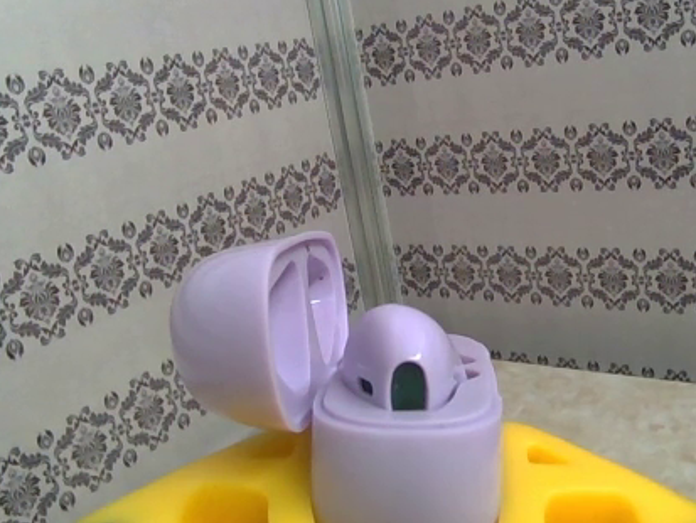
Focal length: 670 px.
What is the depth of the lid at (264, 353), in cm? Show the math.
True size ≈ 2.2 cm
Edge pixels: (247, 246), (277, 429)
Size in the image = √((277 − 247)² + (429 − 246)²) = 185 px
Depth = focal length × true size / size in the image = 670 × 2.2 / 185 = 8.0 cm
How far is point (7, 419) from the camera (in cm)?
48.7
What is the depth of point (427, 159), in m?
0.778
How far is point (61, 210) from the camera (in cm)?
52.4
